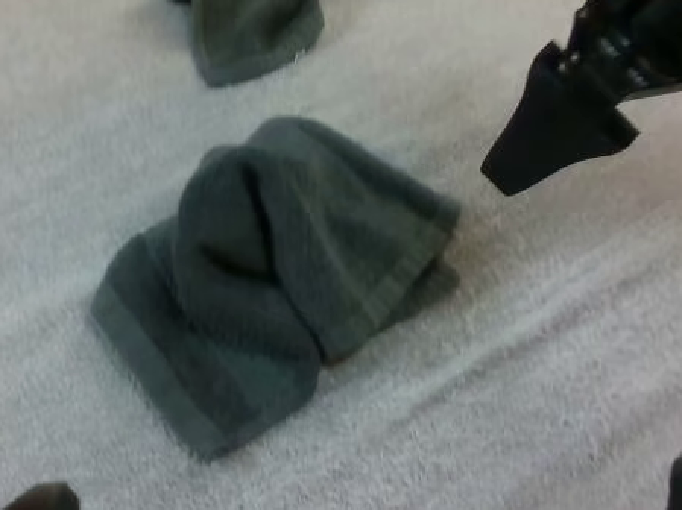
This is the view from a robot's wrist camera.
3D dist the spot at (116, 88) to the spot at (587, 487)	0.37 m
the spot at (116, 88) distance to camera	0.59 m
the spot at (600, 352) observed depth	0.51 m
the spot at (588, 114) → the spot at (392, 357) length	0.17 m
the spot at (600, 352) → the spot at (70, 392) length	0.28 m
camera-nearest of the spot at (392, 357) and the spot at (594, 143)	the spot at (594, 143)
distance camera to the spot at (588, 114)	0.40 m
